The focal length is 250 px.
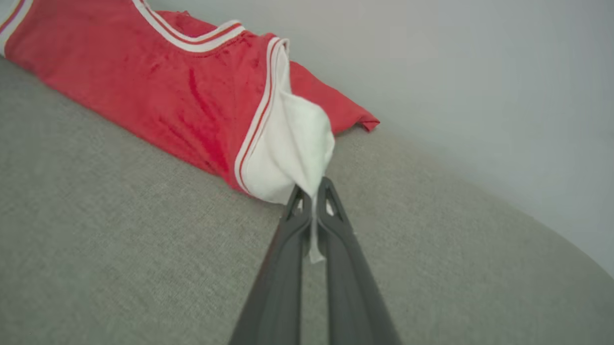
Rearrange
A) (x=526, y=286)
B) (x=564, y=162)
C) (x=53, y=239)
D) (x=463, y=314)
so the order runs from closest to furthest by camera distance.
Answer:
(x=53, y=239) → (x=463, y=314) → (x=526, y=286) → (x=564, y=162)

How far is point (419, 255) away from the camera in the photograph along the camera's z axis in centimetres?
22.7

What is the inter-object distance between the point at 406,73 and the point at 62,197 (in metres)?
0.42

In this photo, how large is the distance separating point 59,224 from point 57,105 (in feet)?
0.41

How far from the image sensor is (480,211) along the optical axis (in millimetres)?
286

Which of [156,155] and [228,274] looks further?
[156,155]

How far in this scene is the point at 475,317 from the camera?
8.12 inches

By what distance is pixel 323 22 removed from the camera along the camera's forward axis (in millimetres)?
369

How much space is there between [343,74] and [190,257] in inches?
14.17

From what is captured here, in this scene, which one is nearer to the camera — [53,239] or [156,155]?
[53,239]

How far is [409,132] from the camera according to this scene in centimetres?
42.5

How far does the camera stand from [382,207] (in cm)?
24.9

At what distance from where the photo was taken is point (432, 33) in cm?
31.6

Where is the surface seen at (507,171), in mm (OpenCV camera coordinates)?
(335, -2, 391)

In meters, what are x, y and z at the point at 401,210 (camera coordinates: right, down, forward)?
(0.100, 0.040, 0.255)

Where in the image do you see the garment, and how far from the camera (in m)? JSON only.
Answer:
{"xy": [192, 88], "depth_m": 0.242}

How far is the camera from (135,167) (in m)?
0.20

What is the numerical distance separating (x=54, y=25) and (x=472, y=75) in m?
0.50
